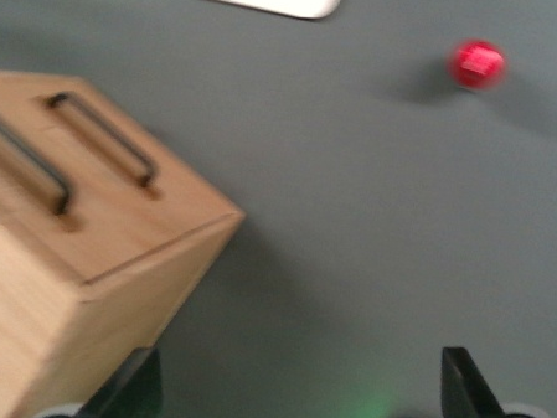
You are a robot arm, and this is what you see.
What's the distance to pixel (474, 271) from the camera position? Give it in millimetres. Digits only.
600
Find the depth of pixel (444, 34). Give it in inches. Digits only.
22.1
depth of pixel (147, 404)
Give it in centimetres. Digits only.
14.1
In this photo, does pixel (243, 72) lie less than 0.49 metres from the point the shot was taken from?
no
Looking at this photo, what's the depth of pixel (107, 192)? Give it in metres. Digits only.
0.534
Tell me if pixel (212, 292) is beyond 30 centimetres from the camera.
yes
